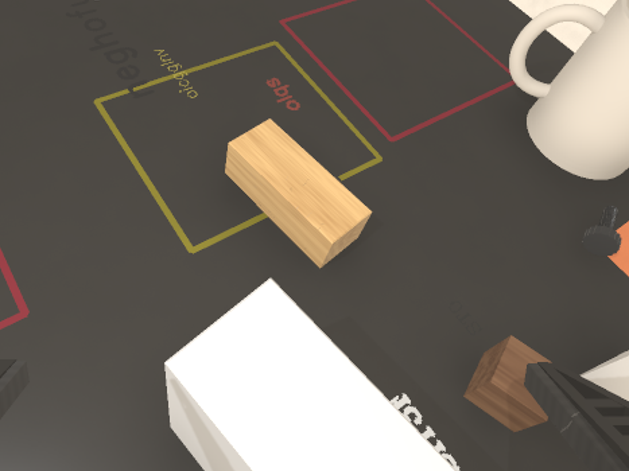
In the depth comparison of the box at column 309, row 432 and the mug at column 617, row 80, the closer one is the box.
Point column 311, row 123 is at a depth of 33.6 centimeters.
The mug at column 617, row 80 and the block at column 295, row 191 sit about 19.7 centimeters from each other.
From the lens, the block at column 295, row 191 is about 27.0 centimeters away.
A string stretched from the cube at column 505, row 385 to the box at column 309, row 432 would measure 13.0 centimeters.
